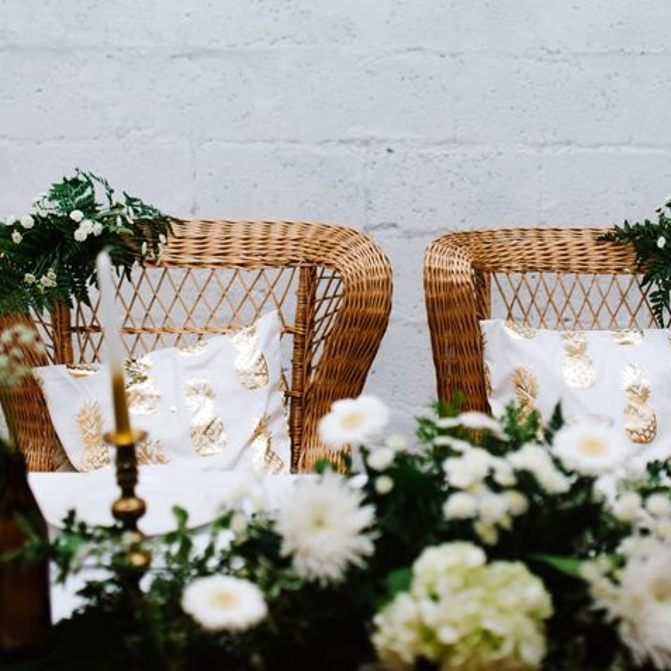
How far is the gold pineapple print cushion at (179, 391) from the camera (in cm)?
172.2
